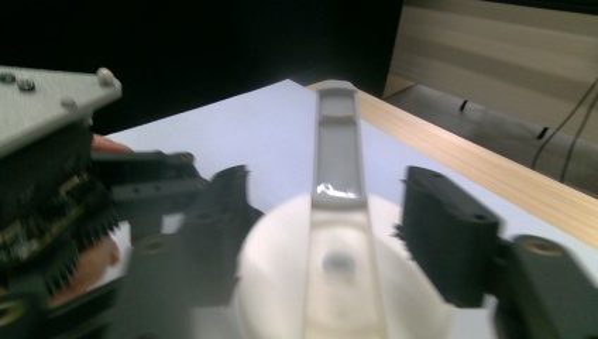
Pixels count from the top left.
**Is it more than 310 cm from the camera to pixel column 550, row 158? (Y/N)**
N

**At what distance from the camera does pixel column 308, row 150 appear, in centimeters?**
Roughly 36.8 cm

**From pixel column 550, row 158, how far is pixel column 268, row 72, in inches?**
Roughly 53.7 in

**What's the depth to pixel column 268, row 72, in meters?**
Roughly 0.872 m

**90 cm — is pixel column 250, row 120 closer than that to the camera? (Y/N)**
Y

